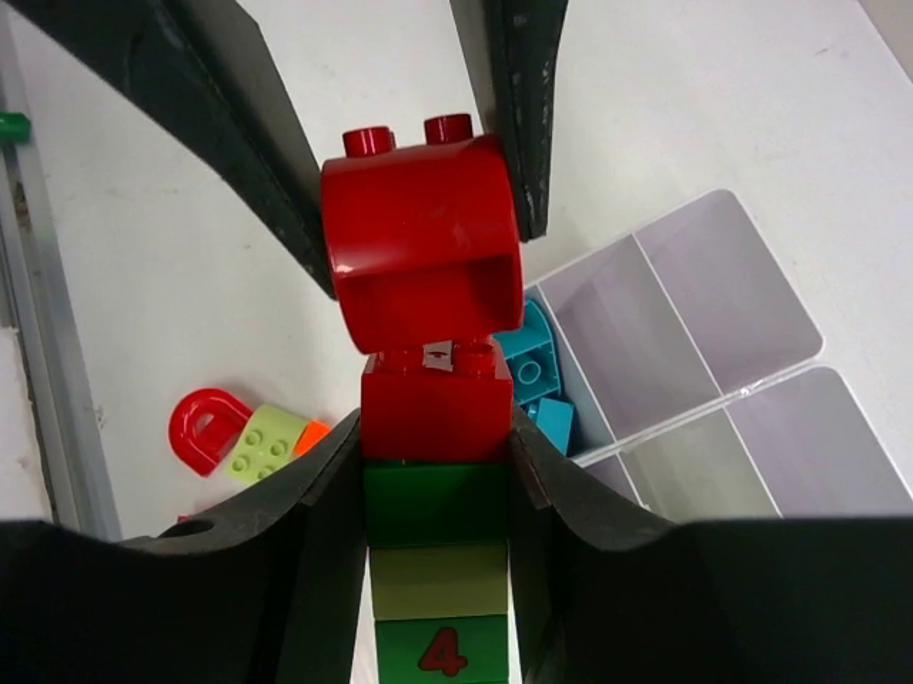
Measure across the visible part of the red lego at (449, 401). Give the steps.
True size ≈ 3.2 cm
Opposite edges: (361, 401), (511, 401)
Size in pixels = 511 - 361 = 150 px
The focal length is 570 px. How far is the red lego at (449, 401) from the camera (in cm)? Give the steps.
Depth = focal length · true size / size in pixels = 570 · 3.2 / 150 = 12.2 cm
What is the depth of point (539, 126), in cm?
9.3
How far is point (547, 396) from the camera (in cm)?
31.3
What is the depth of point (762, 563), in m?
0.032
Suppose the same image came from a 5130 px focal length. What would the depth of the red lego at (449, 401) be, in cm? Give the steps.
Depth = focal length · true size / size in pixels = 5130 · 3.2 / 150 = 109.4 cm
